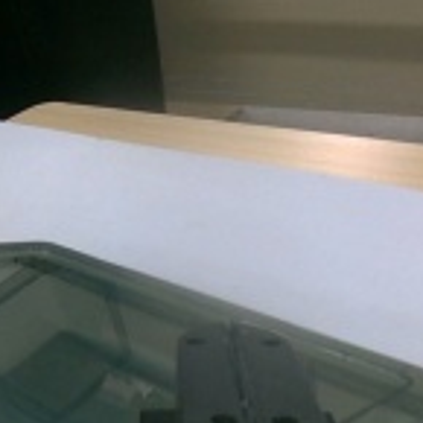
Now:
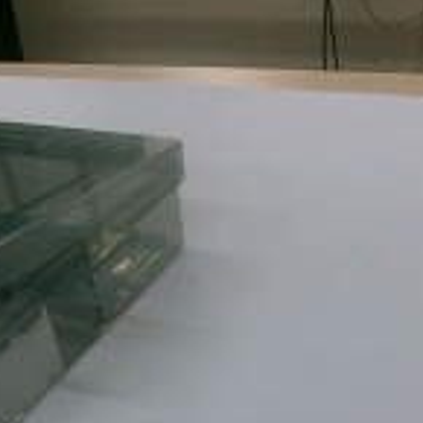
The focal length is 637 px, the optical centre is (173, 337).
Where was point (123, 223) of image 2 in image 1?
out of view
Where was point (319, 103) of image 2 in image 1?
out of view
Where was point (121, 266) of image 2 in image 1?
out of view
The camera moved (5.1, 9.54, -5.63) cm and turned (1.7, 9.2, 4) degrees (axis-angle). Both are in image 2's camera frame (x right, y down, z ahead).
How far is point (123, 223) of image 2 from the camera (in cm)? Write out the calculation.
In image 1: out of view, so can't triangulate
Estimated depth: about 22.6 cm
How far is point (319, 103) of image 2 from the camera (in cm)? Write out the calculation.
In image 1: out of view, so can't triangulate
Estimated depth: about 38.7 cm
